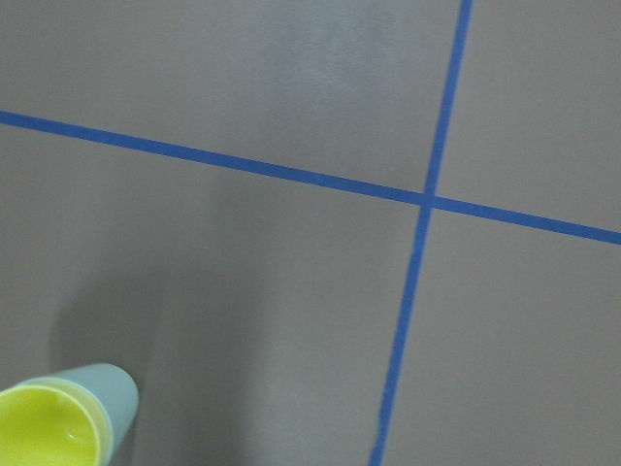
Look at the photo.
How far away from the viewer does the spot at pixel (x=30, y=452) sit (mm)? No need to be exact. Leave out the unit. 288
Can you tell if the spot at pixel (x=261, y=403) is more than 800mm away from the camera? Yes or no? No
What is the distance between the camera and the spot at pixel (x=565, y=280) (mm)? No need to be exact. Leave out the unit. 375
Report the depth value at the spot at pixel (x=431, y=355). [mm] No need to be exact. Leave out the unit. 365
How far is the spot at pixel (x=589, y=291) to the spot at pixel (x=261, y=403) (mm)? No need to be exact. Leave out the unit. 288
What's the depth of the spot at pixel (x=15, y=264) in this frame (mm)? No need to be exact. Leave out the unit. 350
